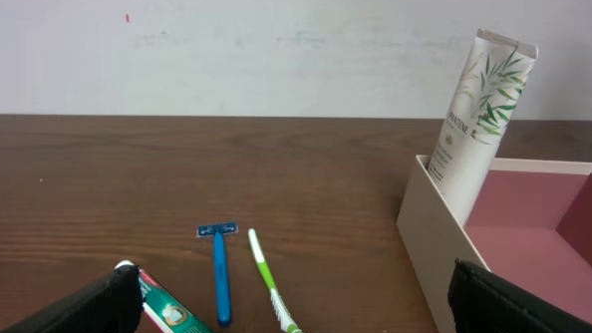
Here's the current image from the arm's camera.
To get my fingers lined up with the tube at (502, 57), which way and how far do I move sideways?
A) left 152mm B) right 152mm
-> B
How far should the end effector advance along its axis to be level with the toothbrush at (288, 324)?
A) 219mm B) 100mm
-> B
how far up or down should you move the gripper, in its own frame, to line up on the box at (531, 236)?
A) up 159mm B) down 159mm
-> B
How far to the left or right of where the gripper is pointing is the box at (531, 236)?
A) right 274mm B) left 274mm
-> A
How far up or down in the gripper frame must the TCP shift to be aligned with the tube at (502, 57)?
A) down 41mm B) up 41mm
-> B
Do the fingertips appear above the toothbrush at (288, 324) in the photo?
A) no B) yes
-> B
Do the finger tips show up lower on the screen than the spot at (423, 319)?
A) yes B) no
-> B
